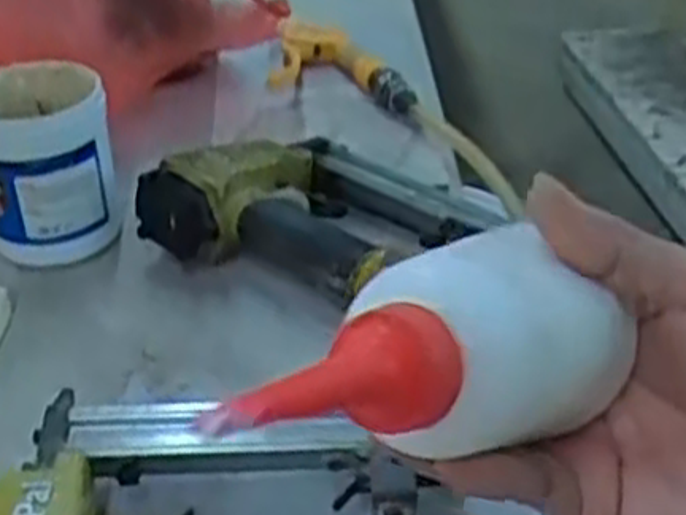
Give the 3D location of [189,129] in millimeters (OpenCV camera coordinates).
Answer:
(-109, -91, 792)

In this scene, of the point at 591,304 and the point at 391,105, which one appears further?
the point at 391,105

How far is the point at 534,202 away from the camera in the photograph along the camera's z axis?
12.18 inches

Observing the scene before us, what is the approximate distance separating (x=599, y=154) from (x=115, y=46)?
1468 millimetres

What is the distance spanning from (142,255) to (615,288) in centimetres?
38.2

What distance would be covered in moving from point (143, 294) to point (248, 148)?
0.104m

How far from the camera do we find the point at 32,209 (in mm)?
607

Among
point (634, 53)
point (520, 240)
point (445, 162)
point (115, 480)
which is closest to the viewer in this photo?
point (520, 240)

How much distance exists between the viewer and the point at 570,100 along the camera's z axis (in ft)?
7.108

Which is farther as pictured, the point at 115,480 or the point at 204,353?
the point at 204,353

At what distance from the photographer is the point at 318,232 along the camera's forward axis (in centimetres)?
60.2

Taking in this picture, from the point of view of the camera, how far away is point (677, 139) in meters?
1.853

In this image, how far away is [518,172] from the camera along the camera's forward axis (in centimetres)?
228.1

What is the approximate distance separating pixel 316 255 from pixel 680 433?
0.976 feet

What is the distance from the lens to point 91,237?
0.633 meters

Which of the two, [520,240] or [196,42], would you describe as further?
[196,42]

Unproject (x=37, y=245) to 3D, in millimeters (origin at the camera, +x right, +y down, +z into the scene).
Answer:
(-170, -7, 621)

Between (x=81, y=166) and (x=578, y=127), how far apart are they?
5.475ft

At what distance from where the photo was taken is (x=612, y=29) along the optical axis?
84.00 inches

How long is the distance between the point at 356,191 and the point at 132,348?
171mm

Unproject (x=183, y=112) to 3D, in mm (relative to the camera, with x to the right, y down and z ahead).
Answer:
(-115, -104, 800)

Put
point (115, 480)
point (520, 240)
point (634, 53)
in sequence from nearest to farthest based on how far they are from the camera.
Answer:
point (520, 240), point (115, 480), point (634, 53)

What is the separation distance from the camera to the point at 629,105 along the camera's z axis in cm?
197.3
